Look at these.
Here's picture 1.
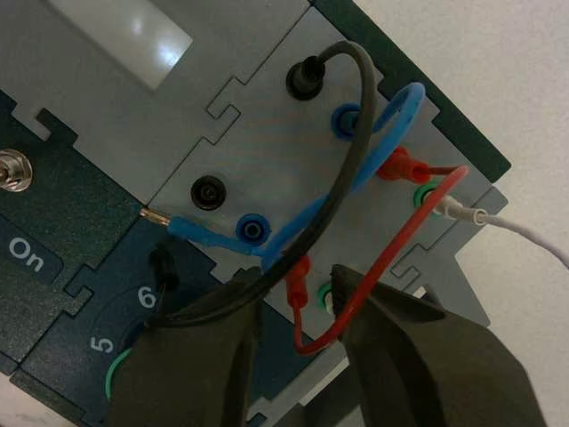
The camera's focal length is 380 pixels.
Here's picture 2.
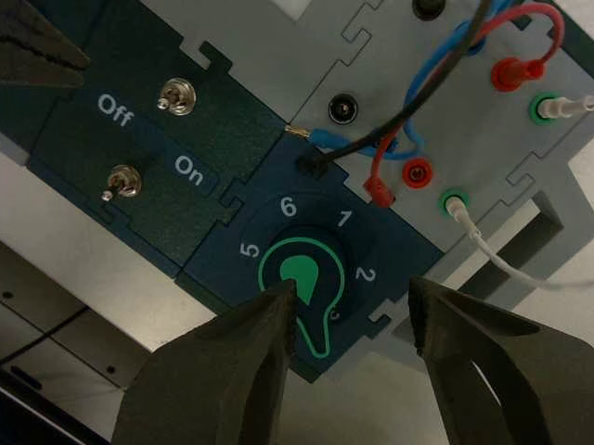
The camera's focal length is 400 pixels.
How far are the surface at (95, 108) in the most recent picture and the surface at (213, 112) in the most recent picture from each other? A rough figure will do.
The distance of the surface at (95, 108) in the most recent picture from the surface at (213, 112) in the most recent picture is about 6 cm.
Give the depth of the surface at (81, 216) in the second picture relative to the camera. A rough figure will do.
From the lens, the surface at (81, 216) in the second picture is about 33 cm away.
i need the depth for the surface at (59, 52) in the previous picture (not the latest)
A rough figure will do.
The surface at (59, 52) in the previous picture (not the latest) lies at roughly 14 cm from the camera.
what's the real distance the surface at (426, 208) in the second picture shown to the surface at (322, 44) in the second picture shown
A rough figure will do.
A straight line from the surface at (426, 208) in the second picture shown to the surface at (322, 44) in the second picture shown would be 9 cm long.
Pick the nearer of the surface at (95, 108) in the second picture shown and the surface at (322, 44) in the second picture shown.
Between the surface at (95, 108) in the second picture shown and the surface at (322, 44) in the second picture shown, the one closer to the camera is the surface at (322, 44) in the second picture shown.
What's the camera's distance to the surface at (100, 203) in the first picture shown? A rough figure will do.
From the lens, the surface at (100, 203) in the first picture shown is about 15 cm away.
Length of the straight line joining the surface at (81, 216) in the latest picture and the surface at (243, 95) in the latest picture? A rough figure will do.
Measured in 3D, the distance from the surface at (81, 216) in the latest picture to the surface at (243, 95) in the latest picture is 21 cm.
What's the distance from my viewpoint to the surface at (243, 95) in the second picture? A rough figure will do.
From the lens, the surface at (243, 95) in the second picture is about 19 cm away.
